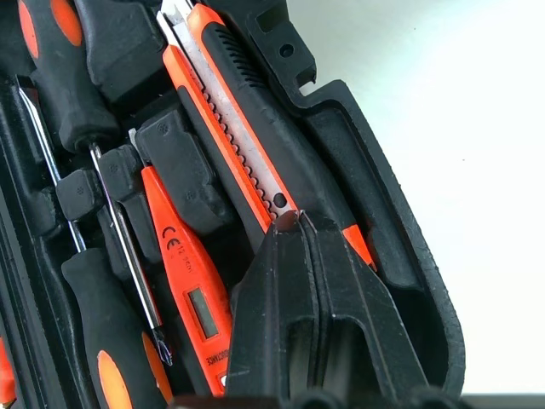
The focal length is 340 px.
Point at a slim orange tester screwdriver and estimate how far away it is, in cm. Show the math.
Location: (183, 264)
Edge pixels: (169, 286), (216, 268)
Span in pixels = sqrt((216 - 169)^2 + (286 - 268)^2) = 50 px
Actual span ≈ 1.7 cm
Distance from the camera = focal length * actual span / span in pixels = 340 * 1.7 / 50 = 11.6 cm
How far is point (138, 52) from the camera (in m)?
0.13
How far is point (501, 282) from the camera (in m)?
0.12
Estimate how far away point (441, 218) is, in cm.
12.2
